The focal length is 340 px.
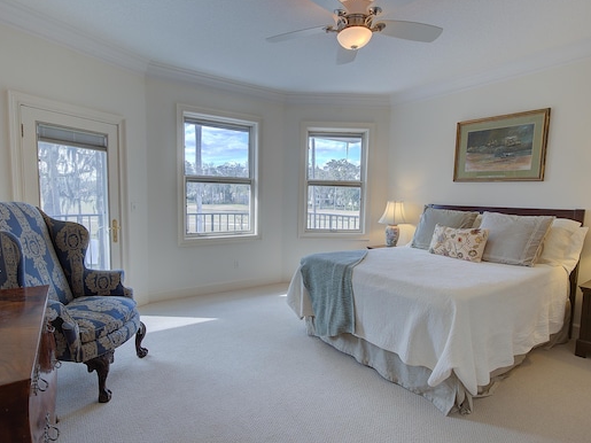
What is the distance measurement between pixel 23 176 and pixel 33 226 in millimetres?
754

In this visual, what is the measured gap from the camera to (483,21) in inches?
105

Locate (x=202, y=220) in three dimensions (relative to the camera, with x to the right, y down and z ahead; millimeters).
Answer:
(-1180, -2, 4260)

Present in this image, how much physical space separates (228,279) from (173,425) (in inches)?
104

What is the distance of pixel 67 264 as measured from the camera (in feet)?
7.69

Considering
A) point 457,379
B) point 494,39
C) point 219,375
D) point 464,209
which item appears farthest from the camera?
point 464,209

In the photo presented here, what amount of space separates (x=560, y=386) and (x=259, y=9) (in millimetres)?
3370

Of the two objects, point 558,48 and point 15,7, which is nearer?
point 15,7

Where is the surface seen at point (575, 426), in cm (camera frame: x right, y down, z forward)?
(155, 114, 190)

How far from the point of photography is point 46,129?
2821 millimetres

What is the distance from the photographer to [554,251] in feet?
9.76

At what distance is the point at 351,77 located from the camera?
3.93 meters

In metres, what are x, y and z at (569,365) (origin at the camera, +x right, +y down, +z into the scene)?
(2.09, 1.10, 2.62)

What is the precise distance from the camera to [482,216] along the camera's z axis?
3517mm

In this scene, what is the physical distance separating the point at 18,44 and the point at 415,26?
117 inches

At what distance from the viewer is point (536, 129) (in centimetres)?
338

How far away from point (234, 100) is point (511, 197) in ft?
10.9

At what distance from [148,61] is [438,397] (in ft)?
12.7

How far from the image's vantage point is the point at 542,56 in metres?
3.29

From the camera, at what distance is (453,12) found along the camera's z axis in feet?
8.34

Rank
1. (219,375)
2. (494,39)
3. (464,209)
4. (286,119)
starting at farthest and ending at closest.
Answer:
(286,119), (464,209), (494,39), (219,375)

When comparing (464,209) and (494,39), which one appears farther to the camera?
(464,209)
